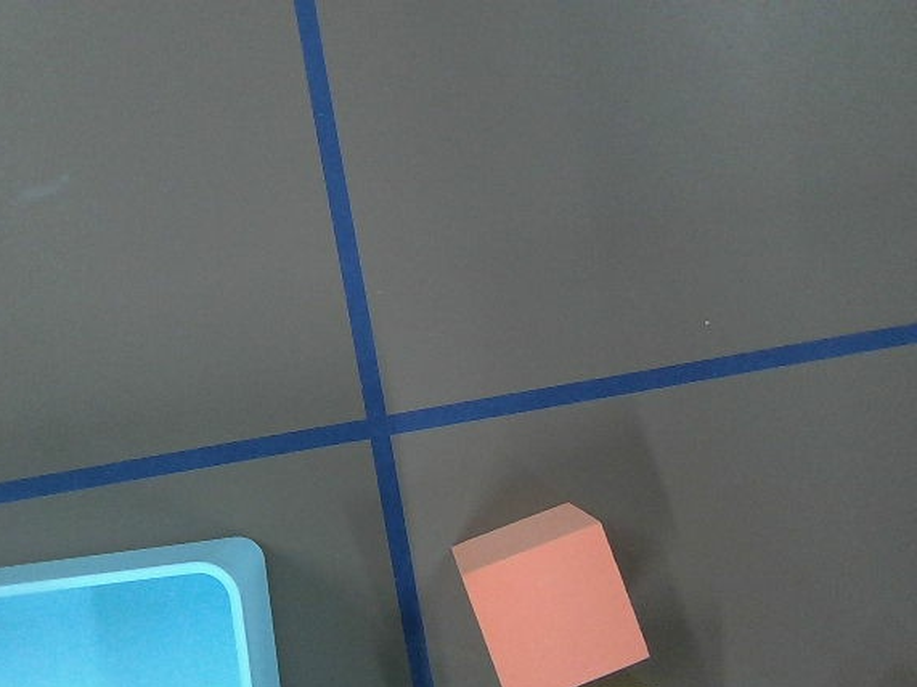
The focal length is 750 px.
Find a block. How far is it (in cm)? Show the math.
Position in the image: (548, 594)
Edges: (520, 522), (581, 684)
Size in pixels = √((581 - 520)² + (684 - 522)²) = 173 px
Physical size ≈ 7.6 cm
Depth = focal length · physical size / size in pixels = 750 · 7.6 / 173 = 32.9 cm
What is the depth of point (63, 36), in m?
0.369
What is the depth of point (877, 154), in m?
0.376
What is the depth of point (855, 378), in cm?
37.5
